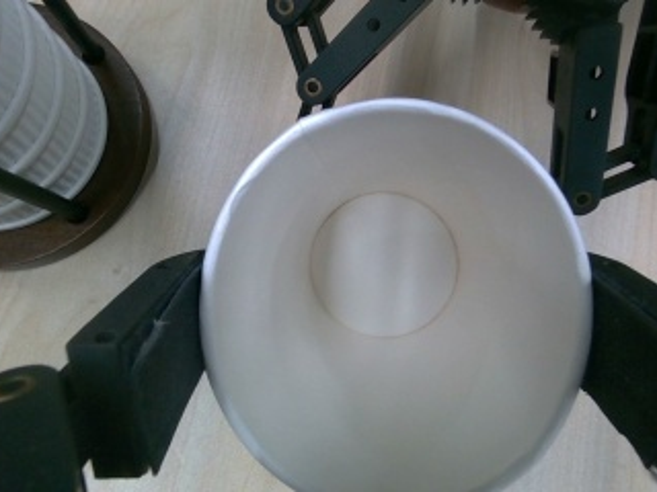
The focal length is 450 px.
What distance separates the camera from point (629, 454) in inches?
6.90

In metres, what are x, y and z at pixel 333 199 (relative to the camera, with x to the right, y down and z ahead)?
(0.001, -0.012, 0.114)

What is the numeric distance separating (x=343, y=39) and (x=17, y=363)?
16.3cm

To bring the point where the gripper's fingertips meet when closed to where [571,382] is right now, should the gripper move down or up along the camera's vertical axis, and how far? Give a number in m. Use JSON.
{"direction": "down", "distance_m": 0.018}

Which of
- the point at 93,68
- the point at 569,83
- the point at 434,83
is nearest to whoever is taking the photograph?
the point at 569,83

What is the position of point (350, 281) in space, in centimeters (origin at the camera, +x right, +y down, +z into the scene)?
(0.6, 1.0, 12.7)

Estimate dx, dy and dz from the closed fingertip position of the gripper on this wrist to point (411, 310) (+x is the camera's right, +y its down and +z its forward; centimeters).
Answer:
(1.1, 1.1, 1.2)

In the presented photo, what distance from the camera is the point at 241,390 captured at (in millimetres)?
87

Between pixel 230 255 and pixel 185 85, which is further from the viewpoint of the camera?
pixel 185 85

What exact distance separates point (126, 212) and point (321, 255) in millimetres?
98

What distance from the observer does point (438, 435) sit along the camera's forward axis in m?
0.091

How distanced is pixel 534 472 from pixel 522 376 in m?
0.112

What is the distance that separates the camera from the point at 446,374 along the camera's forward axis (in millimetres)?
102

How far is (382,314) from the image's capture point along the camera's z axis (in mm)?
127

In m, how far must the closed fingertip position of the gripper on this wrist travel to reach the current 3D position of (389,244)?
0.014

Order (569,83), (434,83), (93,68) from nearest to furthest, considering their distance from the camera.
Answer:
1. (569,83)
2. (93,68)
3. (434,83)

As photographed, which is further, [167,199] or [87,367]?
[167,199]

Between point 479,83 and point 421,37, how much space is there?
0.034 m

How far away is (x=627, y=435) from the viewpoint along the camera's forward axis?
0.235 feet

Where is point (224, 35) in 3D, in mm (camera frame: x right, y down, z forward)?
(-46, -93, 198)

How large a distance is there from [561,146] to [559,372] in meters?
0.069

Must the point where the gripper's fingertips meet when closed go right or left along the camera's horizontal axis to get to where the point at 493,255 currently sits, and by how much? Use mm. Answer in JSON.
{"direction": "right", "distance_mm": 25}

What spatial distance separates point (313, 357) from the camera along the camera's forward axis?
10.5cm

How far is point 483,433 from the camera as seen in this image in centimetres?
8.7

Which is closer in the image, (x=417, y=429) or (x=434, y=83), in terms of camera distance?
(x=417, y=429)

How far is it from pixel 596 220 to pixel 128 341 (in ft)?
0.642

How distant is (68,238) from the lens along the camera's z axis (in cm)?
16.7
